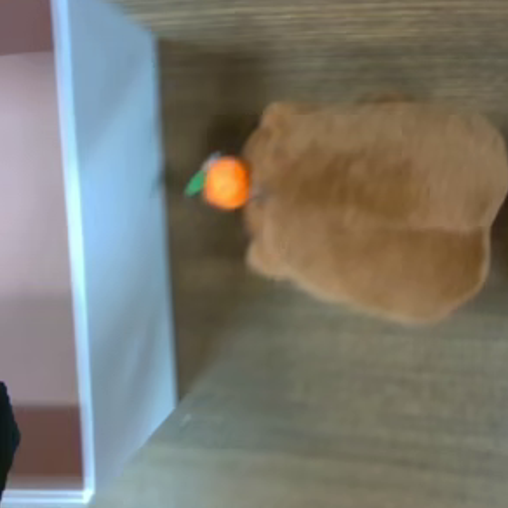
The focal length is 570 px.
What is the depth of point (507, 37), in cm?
26.3
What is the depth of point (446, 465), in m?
0.269
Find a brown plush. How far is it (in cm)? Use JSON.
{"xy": [381, 176], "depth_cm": 19.2}
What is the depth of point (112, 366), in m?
0.217
